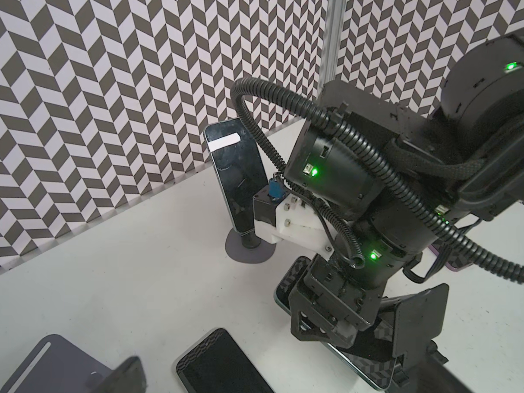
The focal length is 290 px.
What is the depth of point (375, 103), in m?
0.185
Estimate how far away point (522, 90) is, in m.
0.134
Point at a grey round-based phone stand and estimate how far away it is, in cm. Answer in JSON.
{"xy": [247, 250], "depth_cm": 46.7}
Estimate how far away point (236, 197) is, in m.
0.412
